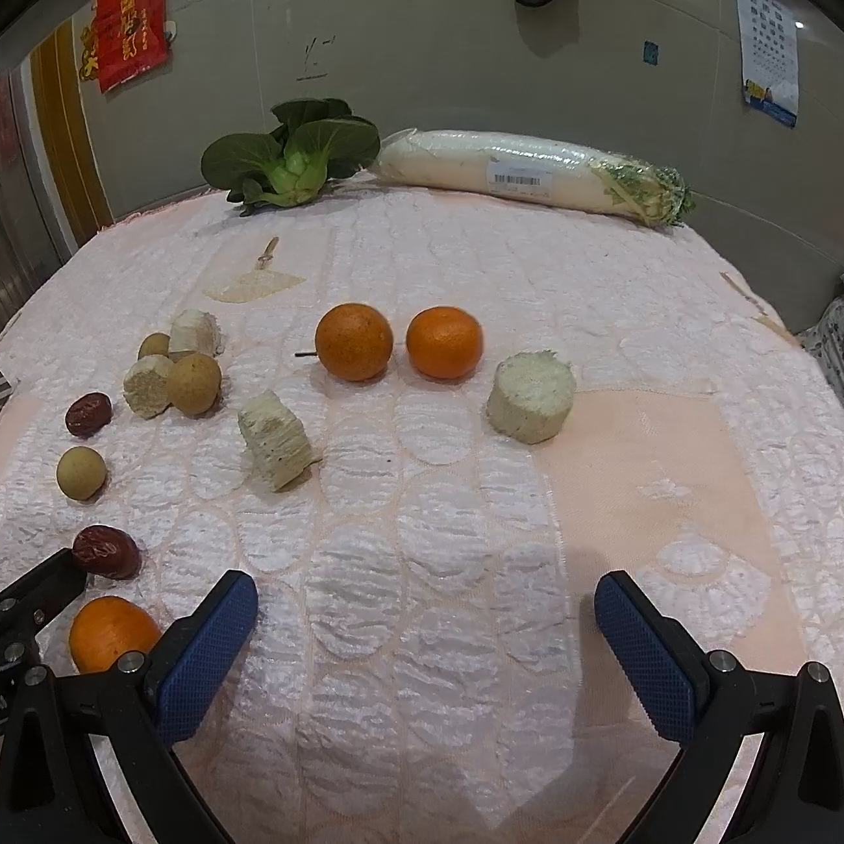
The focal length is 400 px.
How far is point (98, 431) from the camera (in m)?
0.16
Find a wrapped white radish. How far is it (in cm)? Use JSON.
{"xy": [532, 171], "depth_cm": 28.1}
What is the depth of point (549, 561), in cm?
12.0
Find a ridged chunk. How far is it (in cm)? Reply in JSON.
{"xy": [276, 440], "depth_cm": 12.2}
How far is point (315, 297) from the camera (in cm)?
21.5
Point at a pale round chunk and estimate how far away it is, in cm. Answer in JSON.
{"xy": [532, 406], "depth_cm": 13.7}
